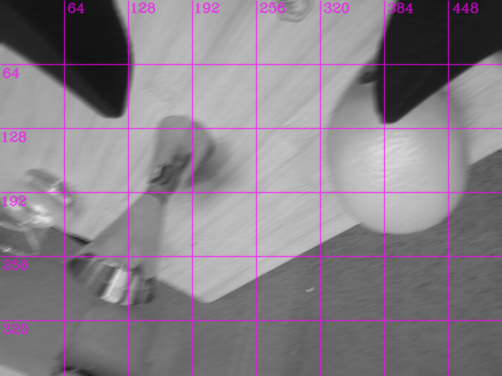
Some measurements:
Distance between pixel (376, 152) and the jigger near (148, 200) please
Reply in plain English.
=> Looks like 12.8 cm.
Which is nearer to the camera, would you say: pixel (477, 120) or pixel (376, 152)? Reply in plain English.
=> Closer: pixel (376, 152)
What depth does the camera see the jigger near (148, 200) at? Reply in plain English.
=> I'd estimate 23.7 cm.
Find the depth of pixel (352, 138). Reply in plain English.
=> It's 19.2 cm away.
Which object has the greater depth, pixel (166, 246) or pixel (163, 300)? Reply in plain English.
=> Pixel (163, 300).
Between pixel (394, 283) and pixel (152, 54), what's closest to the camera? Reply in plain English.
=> I'd say pixel (152, 54).
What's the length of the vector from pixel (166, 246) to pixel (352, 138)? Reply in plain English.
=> 26.2 cm
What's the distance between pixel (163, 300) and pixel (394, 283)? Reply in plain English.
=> My estimate is 30.8 cm.
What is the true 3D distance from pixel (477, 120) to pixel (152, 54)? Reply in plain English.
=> Estimated: 18.2 cm.
